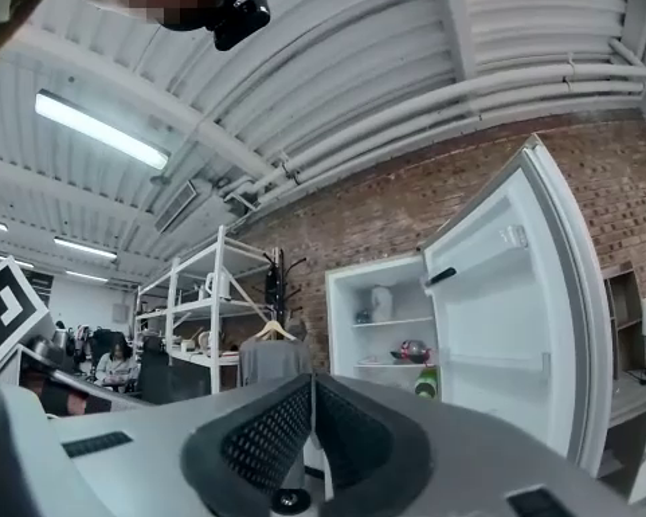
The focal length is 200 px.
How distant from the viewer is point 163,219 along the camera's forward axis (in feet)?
7.239

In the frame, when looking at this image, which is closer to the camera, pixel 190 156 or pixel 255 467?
pixel 255 467

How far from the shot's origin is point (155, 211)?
7.608ft

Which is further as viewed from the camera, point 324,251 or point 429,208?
point 324,251

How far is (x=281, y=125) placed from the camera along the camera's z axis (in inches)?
62.71

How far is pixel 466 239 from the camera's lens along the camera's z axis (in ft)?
1.503

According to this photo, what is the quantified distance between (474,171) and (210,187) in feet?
7.975

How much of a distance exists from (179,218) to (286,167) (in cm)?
163.5

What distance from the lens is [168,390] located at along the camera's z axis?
1131mm

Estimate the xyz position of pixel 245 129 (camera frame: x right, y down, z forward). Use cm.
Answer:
(-66.1, -114.7, 158.2)

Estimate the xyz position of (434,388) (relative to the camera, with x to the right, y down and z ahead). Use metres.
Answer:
(0.466, 0.519, 0.679)

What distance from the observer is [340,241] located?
5.372 ft

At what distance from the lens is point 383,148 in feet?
4.877

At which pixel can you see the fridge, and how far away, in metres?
[398,329], 1.098 metres

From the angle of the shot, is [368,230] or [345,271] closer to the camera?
[345,271]

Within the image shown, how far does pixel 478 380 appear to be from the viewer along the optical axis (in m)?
0.375

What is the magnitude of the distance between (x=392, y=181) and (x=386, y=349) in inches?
48.18

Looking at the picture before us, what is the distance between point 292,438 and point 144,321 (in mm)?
4496
